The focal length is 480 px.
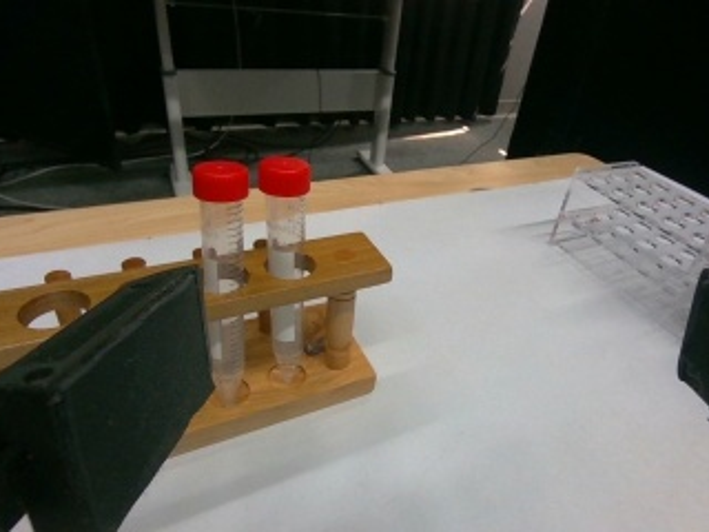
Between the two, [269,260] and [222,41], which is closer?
[269,260]

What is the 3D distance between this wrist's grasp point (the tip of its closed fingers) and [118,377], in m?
0.069

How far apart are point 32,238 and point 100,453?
1.337ft

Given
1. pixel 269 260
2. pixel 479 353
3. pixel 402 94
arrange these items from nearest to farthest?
pixel 269 260 < pixel 479 353 < pixel 402 94

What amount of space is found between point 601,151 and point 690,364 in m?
1.527

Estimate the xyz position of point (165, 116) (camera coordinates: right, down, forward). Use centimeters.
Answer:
(-78.9, -62.9, 209.8)

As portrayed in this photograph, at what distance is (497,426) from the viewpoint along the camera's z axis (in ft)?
0.848

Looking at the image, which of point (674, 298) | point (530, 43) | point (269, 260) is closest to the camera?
point (269, 260)

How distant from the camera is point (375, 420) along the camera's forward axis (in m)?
0.258

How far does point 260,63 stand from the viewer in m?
1.920

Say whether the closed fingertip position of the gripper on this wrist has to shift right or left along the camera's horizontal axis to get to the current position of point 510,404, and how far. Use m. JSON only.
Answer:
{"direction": "right", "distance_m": 0.071}

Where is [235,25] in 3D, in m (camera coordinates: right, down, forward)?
(-0.421, -0.863, 1.766)

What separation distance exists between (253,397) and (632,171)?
0.360m

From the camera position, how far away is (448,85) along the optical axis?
7.957 ft

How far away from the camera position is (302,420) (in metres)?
0.255

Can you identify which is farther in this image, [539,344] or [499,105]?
[499,105]

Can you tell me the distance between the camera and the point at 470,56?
7.779 feet

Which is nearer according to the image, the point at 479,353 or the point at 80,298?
the point at 80,298

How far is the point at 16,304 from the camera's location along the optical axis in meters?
0.188

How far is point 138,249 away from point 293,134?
1928 mm

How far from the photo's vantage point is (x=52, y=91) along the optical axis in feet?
4.905

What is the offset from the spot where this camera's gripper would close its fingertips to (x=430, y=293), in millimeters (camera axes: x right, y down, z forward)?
(37, 13, 239)

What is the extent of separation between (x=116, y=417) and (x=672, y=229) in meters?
0.362

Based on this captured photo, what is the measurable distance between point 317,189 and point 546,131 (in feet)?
4.018

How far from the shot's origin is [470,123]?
102.02 inches

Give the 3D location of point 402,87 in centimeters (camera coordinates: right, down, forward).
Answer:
(23.5, -86.8, 232.9)

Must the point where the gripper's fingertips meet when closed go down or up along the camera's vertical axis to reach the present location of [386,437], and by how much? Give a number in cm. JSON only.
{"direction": "down", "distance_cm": 8.1}
